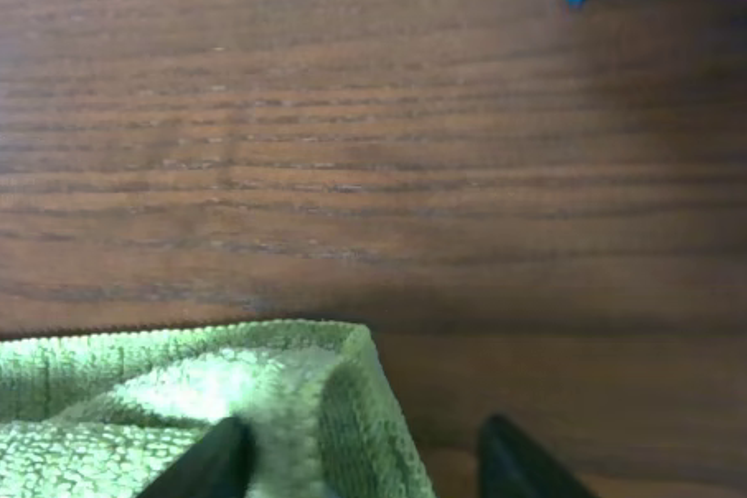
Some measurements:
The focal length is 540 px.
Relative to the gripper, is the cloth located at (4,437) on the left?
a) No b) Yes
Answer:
b)
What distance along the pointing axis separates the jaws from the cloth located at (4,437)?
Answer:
1.1 centimeters.
